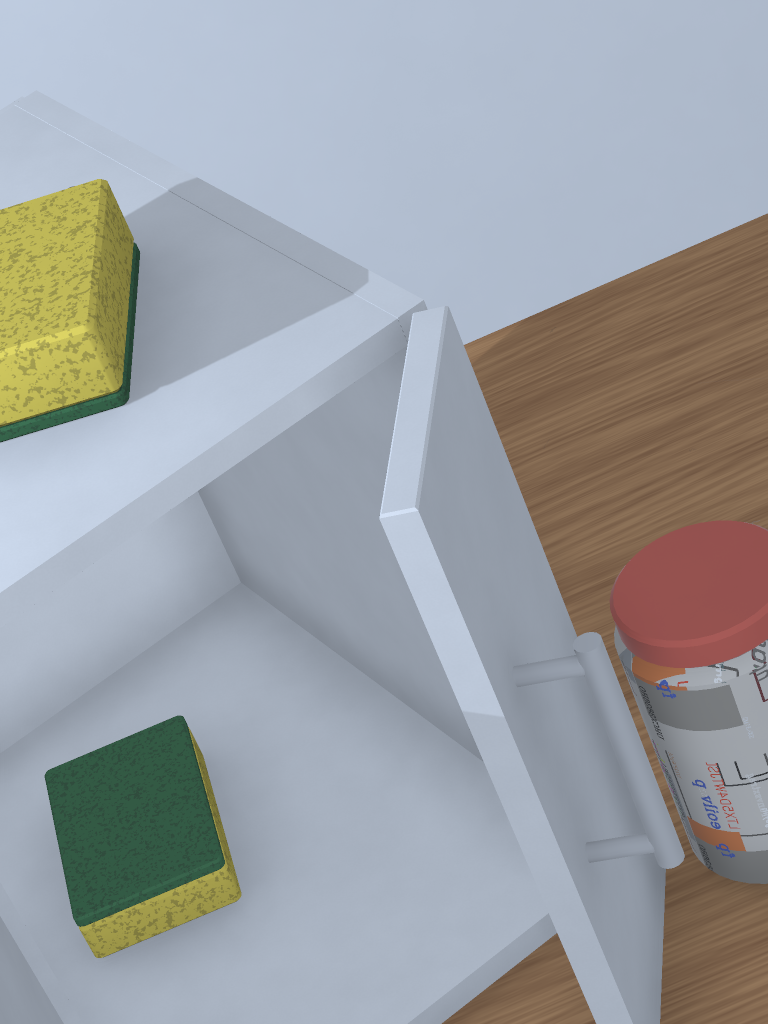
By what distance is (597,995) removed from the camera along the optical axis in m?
1.125

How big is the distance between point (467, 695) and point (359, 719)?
0.345 m

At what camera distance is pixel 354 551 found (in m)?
1.294

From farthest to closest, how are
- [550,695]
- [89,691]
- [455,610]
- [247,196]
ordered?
[247,196]
[89,691]
[550,695]
[455,610]

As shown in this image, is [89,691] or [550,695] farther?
[89,691]

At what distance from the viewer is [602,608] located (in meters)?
1.397

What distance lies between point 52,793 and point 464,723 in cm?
20.1

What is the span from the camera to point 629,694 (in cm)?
134.3

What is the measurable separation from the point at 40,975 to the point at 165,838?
0.219 meters

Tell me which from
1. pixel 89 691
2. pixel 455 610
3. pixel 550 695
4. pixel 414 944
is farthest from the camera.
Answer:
pixel 89 691

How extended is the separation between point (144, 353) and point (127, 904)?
0.291 metres

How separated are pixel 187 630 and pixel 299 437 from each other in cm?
23.8

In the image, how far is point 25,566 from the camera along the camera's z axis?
1031 mm

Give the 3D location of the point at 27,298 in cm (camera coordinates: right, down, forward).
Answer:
(-13.5, -8.1, 110.1)

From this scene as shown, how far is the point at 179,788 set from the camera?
1333 millimetres

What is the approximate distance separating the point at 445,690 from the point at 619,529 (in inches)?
6.98

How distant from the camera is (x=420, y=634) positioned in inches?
50.62

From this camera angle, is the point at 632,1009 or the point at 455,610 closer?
the point at 455,610

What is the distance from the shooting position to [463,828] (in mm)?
1292

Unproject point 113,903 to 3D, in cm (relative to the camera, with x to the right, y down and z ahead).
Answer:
(-12.0, 17.3, 128.7)

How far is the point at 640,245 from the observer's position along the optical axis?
1.795 metres

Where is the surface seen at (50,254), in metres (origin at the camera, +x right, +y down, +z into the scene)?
(-0.128, -0.099, 1.121)

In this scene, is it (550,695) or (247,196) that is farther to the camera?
(247,196)
